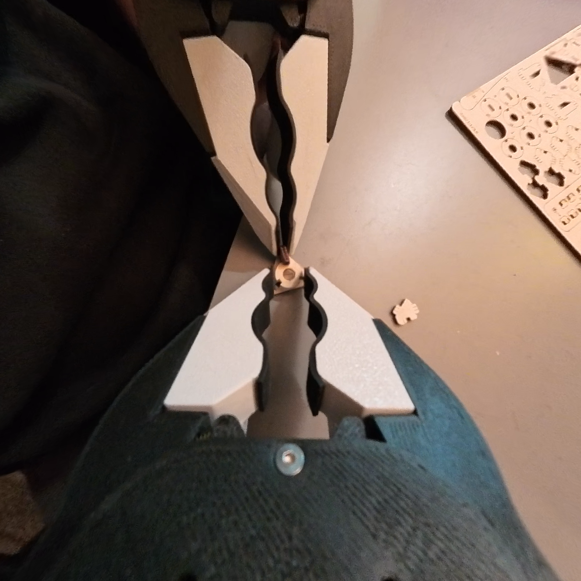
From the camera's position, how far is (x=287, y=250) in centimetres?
15.2

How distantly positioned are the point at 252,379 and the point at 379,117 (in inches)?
8.51

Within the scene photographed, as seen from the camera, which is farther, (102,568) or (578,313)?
(578,313)

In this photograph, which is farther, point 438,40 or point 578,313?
point 438,40

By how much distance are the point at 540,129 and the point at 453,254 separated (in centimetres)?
13.3

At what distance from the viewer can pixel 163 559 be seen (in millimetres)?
38

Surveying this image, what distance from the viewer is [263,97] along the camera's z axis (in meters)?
0.153

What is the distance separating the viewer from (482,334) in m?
0.163

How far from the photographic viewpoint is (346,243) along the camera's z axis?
0.557 ft

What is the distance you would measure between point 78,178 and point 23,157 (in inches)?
0.77

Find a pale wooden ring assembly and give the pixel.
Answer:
(287,276)

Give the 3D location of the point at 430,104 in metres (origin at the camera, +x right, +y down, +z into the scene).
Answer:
(0.112, -0.149, 0.195)

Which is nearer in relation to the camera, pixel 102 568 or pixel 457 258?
pixel 102 568

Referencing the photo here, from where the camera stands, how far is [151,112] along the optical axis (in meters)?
0.147

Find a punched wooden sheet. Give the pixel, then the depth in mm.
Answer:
(518, 132), 192 mm

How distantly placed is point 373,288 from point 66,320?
0.173m

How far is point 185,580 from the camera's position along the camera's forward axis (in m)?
0.038

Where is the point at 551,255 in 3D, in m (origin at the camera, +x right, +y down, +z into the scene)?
(0.190, -0.026, 0.177)

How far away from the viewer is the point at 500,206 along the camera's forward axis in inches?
7.17
